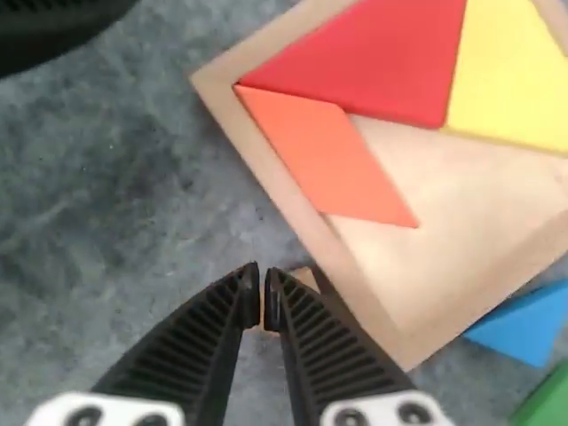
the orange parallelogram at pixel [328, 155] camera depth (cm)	13
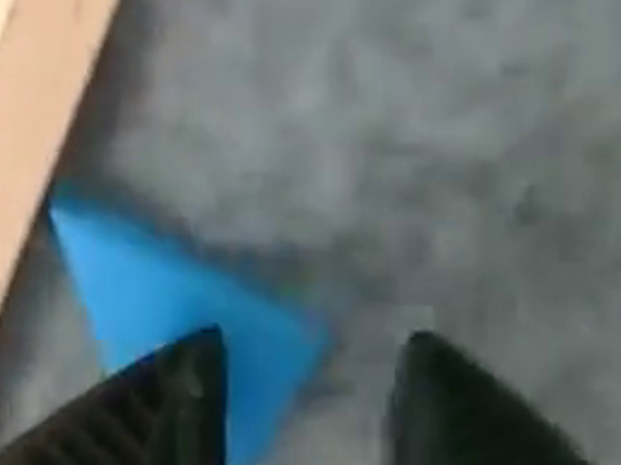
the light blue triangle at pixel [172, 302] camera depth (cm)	12
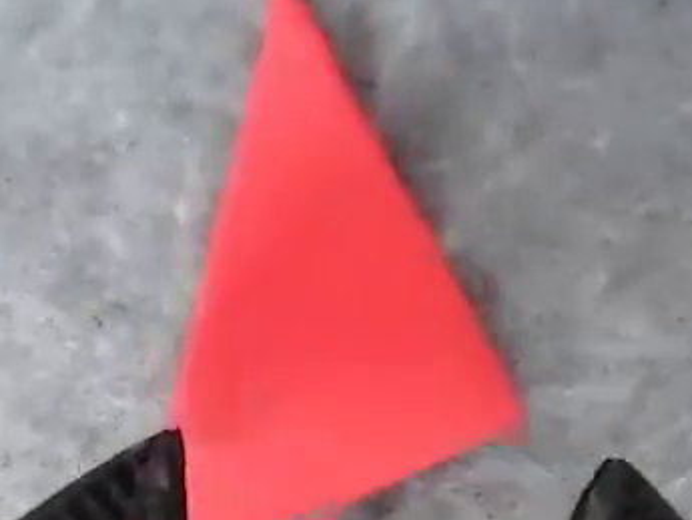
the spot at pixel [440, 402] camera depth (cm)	13
